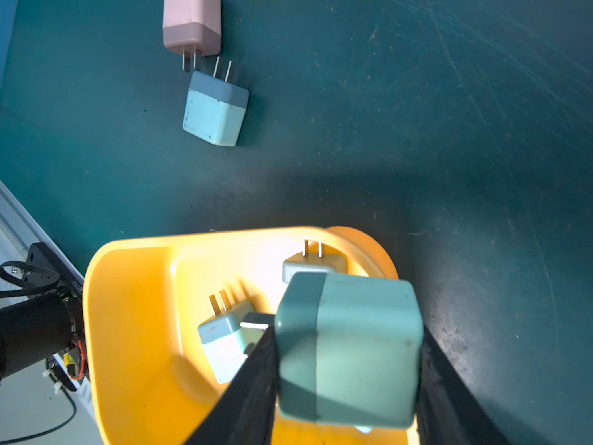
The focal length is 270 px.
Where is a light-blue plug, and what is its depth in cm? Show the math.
Position in the image: (363, 352)
Endpoints: (276, 343), (420, 359)
Size in pixels = sqrt((420 - 276)^2 + (359 - 343)^2) = 145 px
Physical size ≈ 4.3 cm
Distance = focal length * physical size / size in pixels = 270 * 4.3 / 145 = 8.0 cm
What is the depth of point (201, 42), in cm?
21.3
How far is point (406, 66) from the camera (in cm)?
17.9
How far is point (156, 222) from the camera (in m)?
0.267
